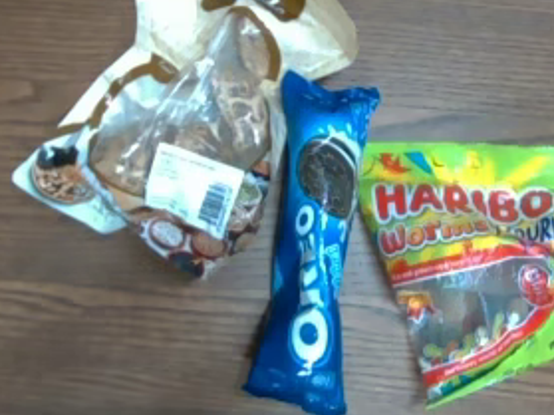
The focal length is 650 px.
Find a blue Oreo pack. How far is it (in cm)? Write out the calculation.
Position in the image: (298, 376)
Edge pixels: (294, 404), (332, 91)
Span in pixels = √((332 − 294)² + (404 − 91)²) = 315 px
True span ≈ 18.2 cm
Depth = focal length × true span / span in pixels = 650 × 18.2 / 315 = 37.6 cm
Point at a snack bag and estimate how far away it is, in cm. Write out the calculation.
Position in the image: (469, 205)
Edge pixels: (466, 145), (542, 363)
Span in pixels = √((542 − 466)² + (363 − 145)²) = 231 px
True span ≈ 14.0 cm
Depth = focal length × true span / span in pixels = 650 × 14.0 / 231 = 39.4 cm
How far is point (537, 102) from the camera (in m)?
0.420
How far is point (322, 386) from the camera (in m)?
0.364
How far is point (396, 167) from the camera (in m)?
0.394
